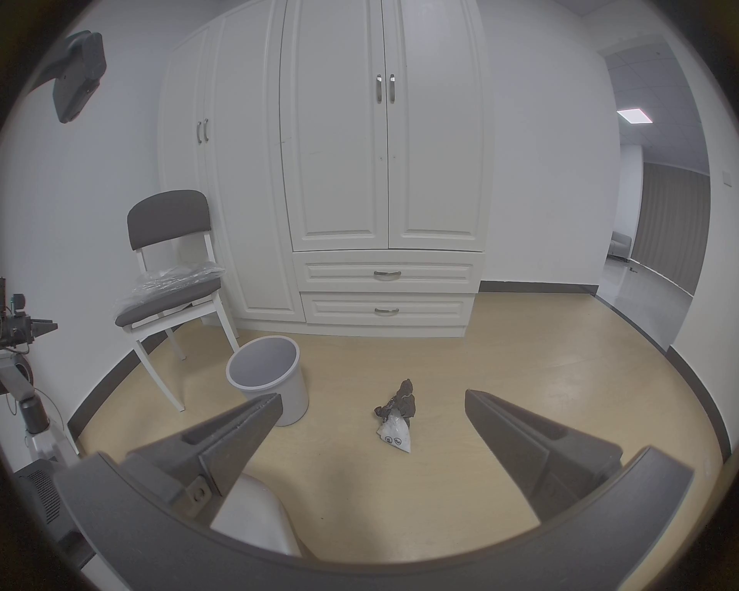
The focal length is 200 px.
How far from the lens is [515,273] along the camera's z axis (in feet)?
4.363

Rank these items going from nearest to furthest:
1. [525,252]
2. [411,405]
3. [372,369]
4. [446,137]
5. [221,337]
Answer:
[411,405]
[446,137]
[372,369]
[221,337]
[525,252]

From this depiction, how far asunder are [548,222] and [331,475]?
6.219 ft

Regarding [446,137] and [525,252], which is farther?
[525,252]

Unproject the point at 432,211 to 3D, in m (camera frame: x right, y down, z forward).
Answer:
(0.233, -0.315, 0.692)

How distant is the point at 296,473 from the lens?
1.400 ft

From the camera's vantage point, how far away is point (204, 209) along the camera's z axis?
681 mm

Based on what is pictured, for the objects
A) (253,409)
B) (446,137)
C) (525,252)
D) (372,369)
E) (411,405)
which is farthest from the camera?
(525,252)

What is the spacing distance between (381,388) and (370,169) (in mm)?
802

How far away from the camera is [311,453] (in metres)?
0.487

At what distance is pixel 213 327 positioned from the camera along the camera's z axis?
3.505 ft

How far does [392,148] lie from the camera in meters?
0.599

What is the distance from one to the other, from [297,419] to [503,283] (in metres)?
1.580

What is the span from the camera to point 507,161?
3.244 feet

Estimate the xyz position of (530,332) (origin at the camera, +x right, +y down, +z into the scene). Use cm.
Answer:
(91.4, 20.6, 94.1)

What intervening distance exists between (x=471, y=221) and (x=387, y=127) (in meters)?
0.463

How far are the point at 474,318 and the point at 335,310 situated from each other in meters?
0.805

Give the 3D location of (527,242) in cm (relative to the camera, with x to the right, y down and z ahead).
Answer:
(116.5, -39.6, 120.8)

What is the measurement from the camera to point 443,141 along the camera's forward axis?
22.33 inches

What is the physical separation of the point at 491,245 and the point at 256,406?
5.100 ft

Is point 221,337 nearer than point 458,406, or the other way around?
point 458,406

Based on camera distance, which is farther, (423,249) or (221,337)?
(221,337)

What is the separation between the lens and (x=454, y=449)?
1.576 ft
